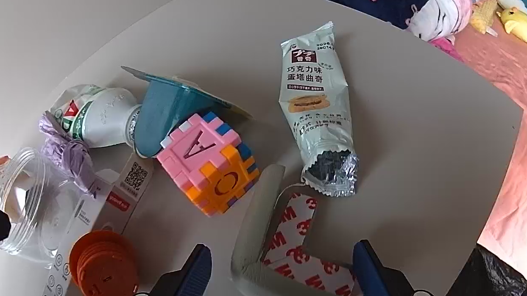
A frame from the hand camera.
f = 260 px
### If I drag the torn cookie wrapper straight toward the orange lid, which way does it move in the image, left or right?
Left

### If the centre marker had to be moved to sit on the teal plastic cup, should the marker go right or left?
Left

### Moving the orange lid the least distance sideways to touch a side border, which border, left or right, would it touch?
Left

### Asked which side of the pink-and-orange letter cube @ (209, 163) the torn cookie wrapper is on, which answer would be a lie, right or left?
Left

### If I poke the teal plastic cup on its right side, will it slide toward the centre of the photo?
No

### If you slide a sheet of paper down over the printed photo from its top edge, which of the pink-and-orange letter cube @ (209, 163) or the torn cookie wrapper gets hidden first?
The torn cookie wrapper

